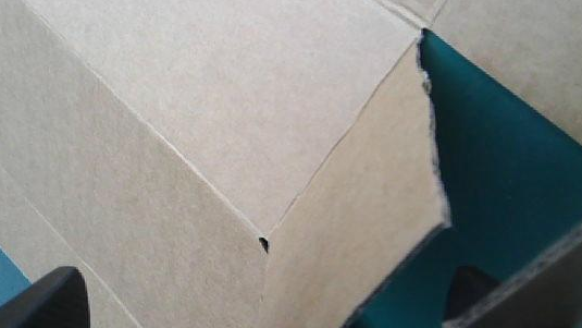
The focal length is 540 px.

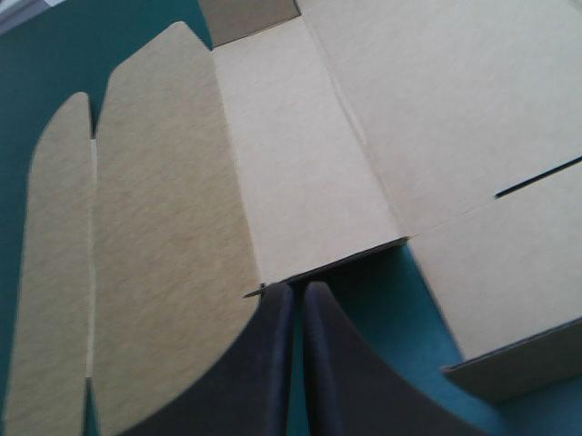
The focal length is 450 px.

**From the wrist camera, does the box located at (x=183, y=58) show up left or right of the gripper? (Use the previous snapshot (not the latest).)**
Left, I think.

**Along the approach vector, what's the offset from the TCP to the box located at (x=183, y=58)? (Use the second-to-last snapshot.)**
It's 11.2cm.

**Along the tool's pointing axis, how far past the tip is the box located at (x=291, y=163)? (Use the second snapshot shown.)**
24.0cm along the approach axis.

